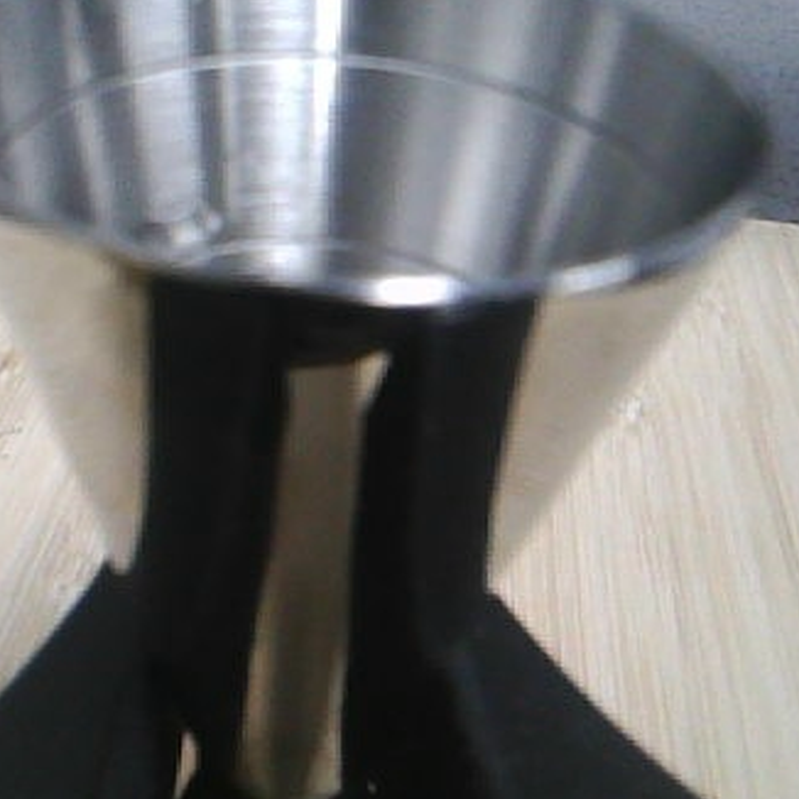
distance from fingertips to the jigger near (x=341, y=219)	4.4 cm
